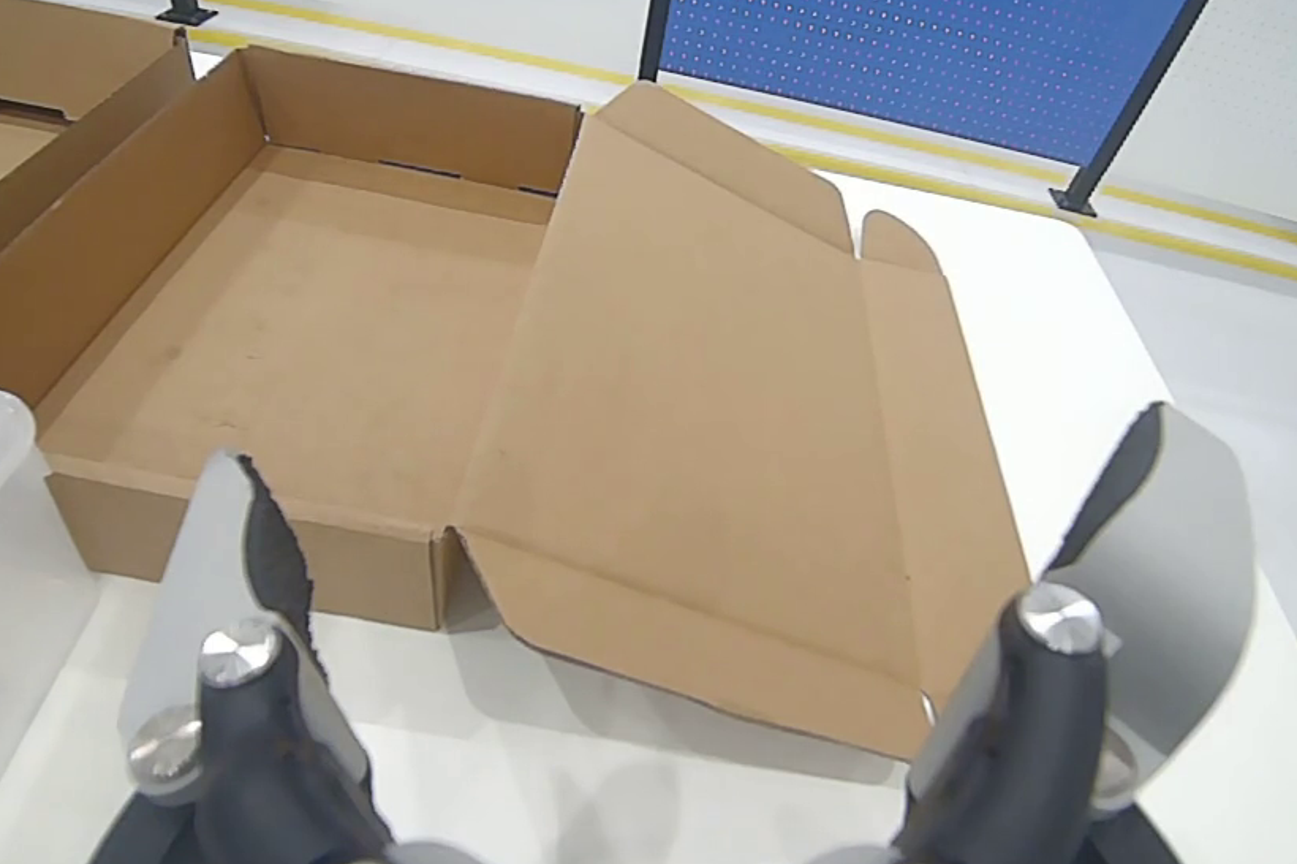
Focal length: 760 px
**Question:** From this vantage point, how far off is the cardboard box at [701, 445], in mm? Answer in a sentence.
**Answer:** The depth is 334 mm.

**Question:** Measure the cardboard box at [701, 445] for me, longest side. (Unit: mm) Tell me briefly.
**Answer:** close to 482 mm

